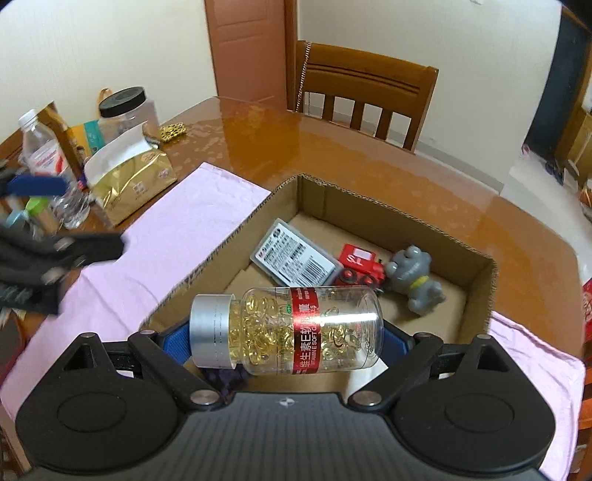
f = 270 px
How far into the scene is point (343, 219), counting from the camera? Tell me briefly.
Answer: It's about 32.4 cm away.
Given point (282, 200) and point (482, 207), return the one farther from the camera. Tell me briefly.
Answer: Point (482, 207), I'd say.
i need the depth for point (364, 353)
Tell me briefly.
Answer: It's 11.0 cm away.
